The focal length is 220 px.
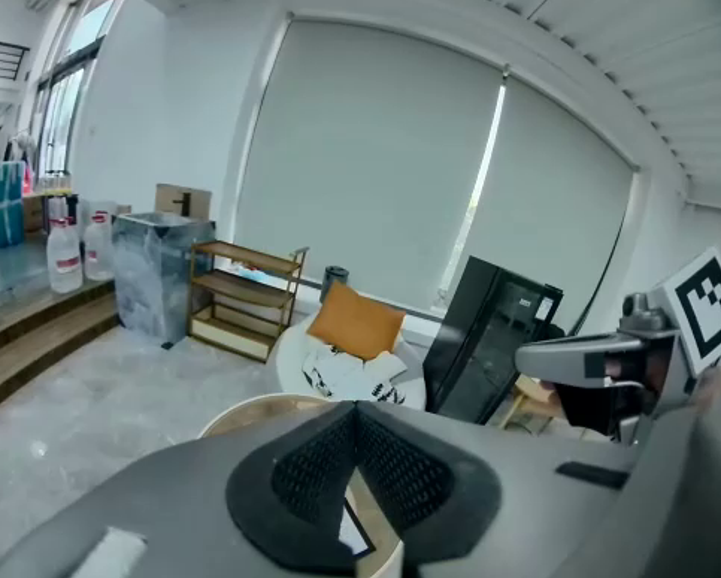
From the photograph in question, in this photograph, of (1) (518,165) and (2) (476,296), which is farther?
(1) (518,165)

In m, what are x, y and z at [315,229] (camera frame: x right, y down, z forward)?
(-0.326, -0.440, 1.608)

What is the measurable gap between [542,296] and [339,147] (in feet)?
4.96

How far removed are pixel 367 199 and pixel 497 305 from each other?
1.09m

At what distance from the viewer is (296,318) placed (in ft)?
5.25

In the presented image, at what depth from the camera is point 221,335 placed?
130.9 cm

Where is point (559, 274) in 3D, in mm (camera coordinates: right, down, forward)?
(1747, -138, 1637)

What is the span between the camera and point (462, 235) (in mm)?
1586

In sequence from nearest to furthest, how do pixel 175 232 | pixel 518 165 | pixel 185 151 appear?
pixel 175 232 < pixel 185 151 < pixel 518 165

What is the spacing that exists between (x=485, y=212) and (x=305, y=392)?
1.69 m

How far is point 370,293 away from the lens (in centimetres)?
174.7

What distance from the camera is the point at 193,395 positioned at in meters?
0.96

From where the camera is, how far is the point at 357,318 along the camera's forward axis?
1393 millimetres

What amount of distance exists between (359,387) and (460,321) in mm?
656

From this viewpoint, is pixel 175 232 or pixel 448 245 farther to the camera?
pixel 448 245

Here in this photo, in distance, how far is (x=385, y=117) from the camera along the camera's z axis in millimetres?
1350

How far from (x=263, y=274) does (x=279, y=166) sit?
2.773 ft

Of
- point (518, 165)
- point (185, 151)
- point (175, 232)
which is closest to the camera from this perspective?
point (175, 232)

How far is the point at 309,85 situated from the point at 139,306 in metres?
1.89

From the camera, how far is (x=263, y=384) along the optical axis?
3.981 ft

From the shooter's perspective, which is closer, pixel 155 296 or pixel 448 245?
pixel 155 296

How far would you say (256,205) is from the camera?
5.114 ft

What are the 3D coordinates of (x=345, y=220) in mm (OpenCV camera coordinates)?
(-105, -495, 1583)
